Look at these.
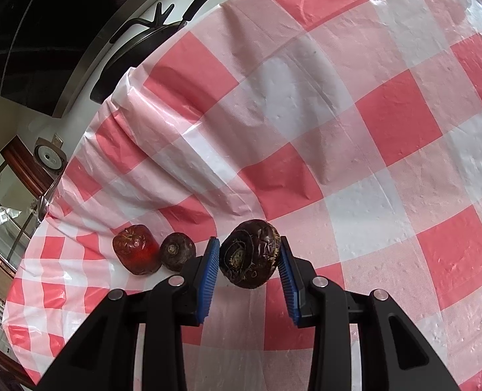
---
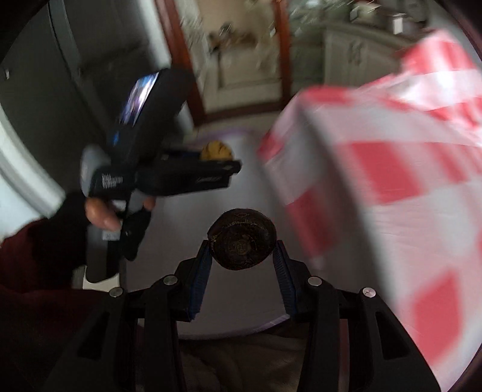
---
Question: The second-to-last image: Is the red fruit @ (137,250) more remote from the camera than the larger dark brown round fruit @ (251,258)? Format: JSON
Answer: {"value": true}

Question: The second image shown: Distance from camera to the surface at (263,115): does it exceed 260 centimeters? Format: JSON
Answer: {"value": false}

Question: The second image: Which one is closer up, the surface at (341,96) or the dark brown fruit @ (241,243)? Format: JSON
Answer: {"value": "dark brown fruit @ (241,243)"}

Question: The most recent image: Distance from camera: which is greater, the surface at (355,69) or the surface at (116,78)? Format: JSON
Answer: {"value": "surface at (116,78)"}

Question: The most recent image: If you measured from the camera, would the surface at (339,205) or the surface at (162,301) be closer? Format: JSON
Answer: {"value": "surface at (162,301)"}

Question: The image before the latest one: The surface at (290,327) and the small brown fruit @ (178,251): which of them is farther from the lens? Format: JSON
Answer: {"value": "small brown fruit @ (178,251)"}

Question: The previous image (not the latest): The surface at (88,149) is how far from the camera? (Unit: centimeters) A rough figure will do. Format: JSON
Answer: {"value_cm": 17}

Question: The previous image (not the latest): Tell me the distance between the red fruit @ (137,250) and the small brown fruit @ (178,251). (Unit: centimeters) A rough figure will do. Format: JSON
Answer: {"value_cm": 5}

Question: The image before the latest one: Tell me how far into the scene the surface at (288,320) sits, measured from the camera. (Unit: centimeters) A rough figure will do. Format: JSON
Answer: {"value_cm": 11}

